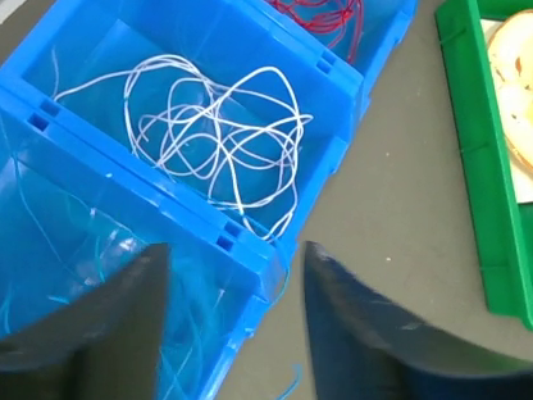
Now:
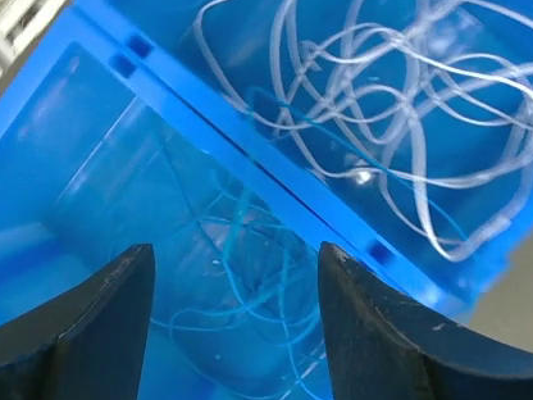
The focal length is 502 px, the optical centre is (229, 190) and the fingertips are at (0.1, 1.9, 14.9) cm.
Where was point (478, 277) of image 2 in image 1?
[284, 252]
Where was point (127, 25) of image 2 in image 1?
[39, 93]
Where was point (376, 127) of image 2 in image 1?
[201, 172]
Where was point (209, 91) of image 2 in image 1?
[108, 137]
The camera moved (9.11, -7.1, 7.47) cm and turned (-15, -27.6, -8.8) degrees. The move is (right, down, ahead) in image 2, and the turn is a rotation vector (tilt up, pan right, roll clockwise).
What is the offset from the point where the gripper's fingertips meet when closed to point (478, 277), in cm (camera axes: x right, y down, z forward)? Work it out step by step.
Match in image 1: (284, 252)
Lens distortion: small
Without the rotation = (284, 252) rotated by (15, 27.6, 8.8) degrees = (564, 147)
Parallax in y = 147 - 277 = -130 px
Pixels from centre = 147 - 190 = -43 px
Depth = (focal length * move down - pixels from centre * move ahead) / parallax = (502 * (-7.1) - (-43) * 7.47) / (-130) = (-3564.2 - (-321.21)) / (-130) = -3242.99 / (-130) = 24.9 cm
Right of the camera ≈ 12.5 cm
Down from the camera ≈ 4.4 cm
Offset = (right, down, depth) - fingertips = (12.5, 4.4, 24.9) - (0.1, 1.9, 14.9) = (12.4, 2.5, 10.0) cm
Would closing now pinch that exact spot? no
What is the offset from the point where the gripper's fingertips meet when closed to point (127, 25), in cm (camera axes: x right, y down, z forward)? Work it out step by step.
Match in image 1: (39, 93)
Lens distortion: small
Without the rotation = (39, 93) rotated by (15, 27.6, 8.8) degrees = (313, -57)
Parallax in x = 313 - 127 = 186 px
Pixels from centre = 313 - 229 = 84 px
Depth = (focal length * move right - pixels from centre * move ahead) / parallax = (502 * 9.11 - 84 * 7.47) / 186 = (4573.22 - 627.48) / 186 = 3945.74 / 186 = 21.2 cm
Right of the camera = (x - centre x) * depth / focal length = (127 - 229) * 21.2 / 502 = -4.3 cm
Down from the camera = (y - centre y) * depth / focal length = (25 - 190) * 21.2 / 502 = -7.0 cm
Offset = (right, down, depth) - fingertips = (-4.3, -7.0, 21.2) - (0.1, 1.9, 14.9) = (-4.4, -8.9, 6.3) cm
Would closing now pinch that exact spot? no
